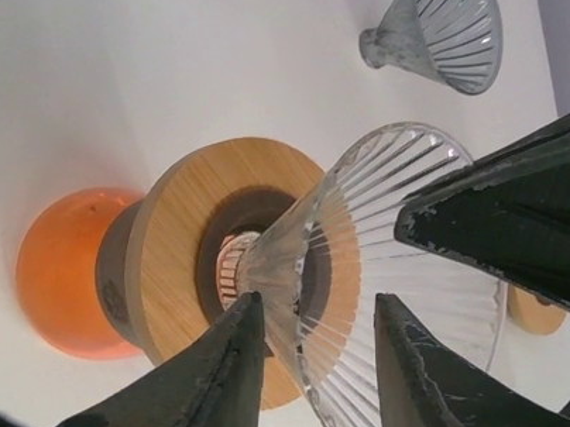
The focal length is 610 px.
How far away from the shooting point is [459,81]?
0.440 meters

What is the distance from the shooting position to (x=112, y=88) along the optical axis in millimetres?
344

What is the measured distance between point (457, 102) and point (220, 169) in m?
0.405

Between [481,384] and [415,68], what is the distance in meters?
0.381

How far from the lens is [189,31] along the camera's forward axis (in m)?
0.379

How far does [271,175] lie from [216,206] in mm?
27

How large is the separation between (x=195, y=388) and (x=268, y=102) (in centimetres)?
34.3

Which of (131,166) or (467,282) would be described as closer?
(467,282)

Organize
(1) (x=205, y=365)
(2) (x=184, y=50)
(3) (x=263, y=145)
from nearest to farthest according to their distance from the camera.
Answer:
(1) (x=205, y=365)
(3) (x=263, y=145)
(2) (x=184, y=50)

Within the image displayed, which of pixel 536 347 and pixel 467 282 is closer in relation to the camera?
pixel 467 282

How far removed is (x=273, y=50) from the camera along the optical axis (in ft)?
1.379

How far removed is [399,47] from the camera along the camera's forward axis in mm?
431

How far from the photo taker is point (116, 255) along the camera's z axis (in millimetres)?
235

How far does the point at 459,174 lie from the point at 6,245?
0.222 m

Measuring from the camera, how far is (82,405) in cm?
31.9

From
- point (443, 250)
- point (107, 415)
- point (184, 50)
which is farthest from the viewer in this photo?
point (184, 50)

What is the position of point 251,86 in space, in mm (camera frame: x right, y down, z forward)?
(-21, -84, 407)

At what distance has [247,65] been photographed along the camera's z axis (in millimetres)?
406

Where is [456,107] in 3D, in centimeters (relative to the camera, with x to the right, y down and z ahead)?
(16.1, -9.9, 55.9)

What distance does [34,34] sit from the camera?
319 mm

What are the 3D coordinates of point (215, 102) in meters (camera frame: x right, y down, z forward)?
(-0.043, -0.070, 0.387)

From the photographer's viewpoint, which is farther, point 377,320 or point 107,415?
point 377,320

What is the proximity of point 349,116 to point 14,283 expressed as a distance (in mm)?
267
